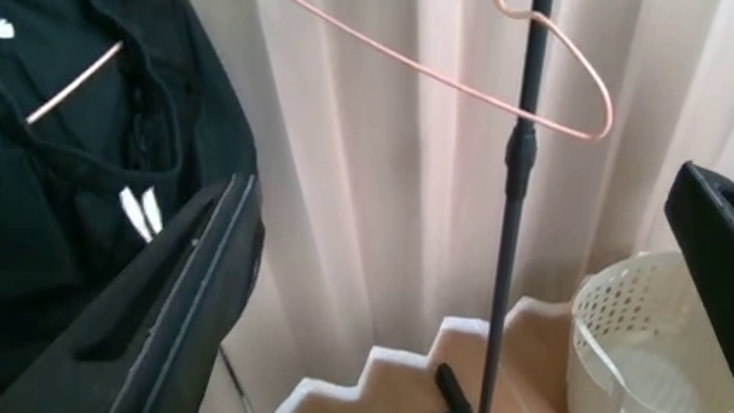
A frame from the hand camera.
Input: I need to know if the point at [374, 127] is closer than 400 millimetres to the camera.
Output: nope
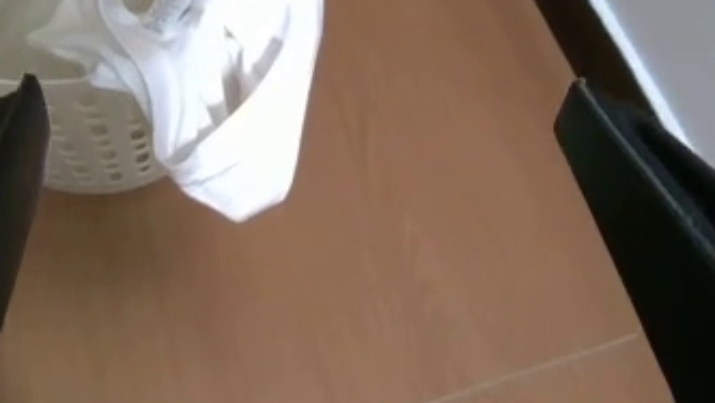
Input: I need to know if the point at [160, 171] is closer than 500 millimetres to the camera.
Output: nope
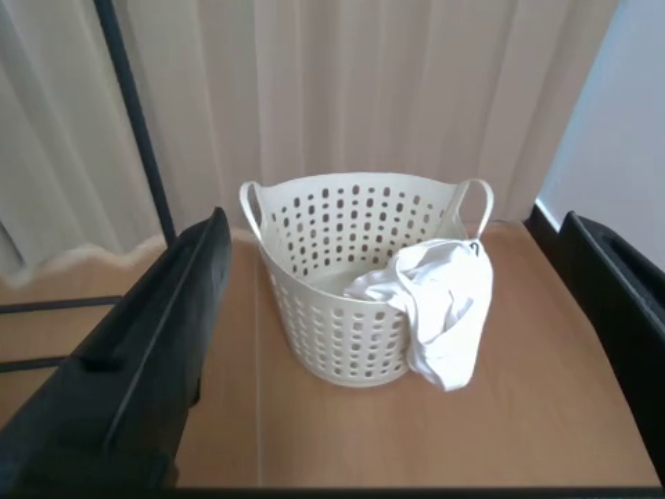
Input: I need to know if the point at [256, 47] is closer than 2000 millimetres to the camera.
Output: yep
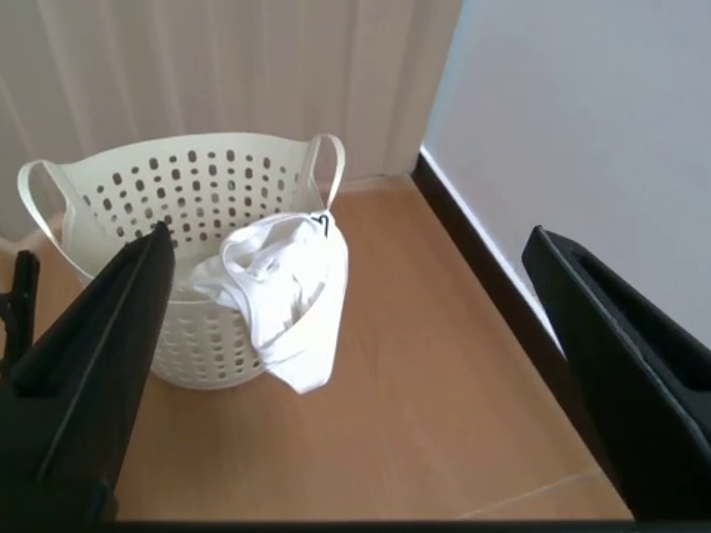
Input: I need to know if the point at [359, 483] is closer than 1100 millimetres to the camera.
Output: yep
